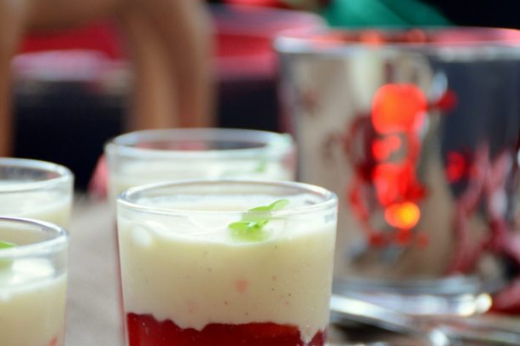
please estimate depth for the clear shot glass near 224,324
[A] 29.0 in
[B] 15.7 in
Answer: B
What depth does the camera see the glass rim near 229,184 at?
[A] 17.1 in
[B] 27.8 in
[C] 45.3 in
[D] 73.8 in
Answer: A
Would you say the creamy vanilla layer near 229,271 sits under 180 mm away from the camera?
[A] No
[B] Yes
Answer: A
